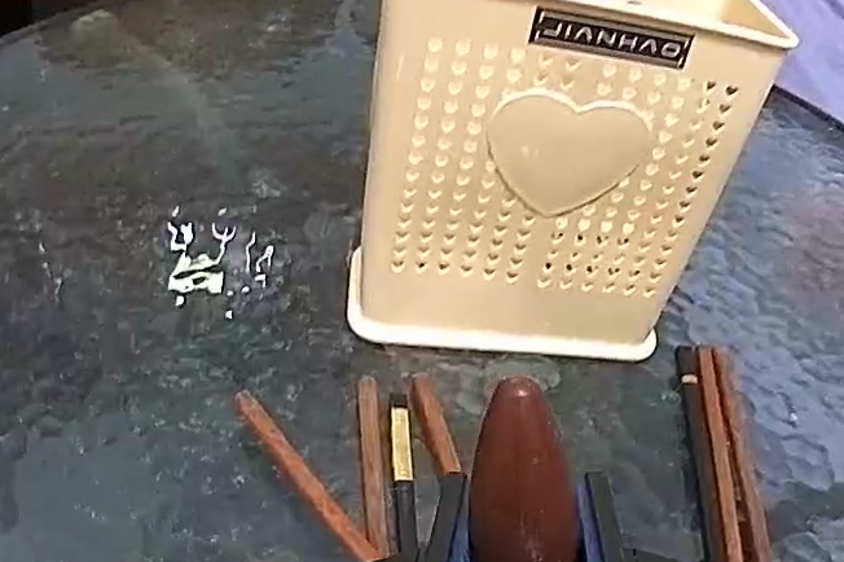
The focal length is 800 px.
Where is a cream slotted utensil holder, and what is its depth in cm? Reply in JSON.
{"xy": [565, 99], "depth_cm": 25.8}
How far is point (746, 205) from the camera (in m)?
0.485
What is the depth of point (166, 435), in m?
0.262
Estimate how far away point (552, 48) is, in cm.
24.5
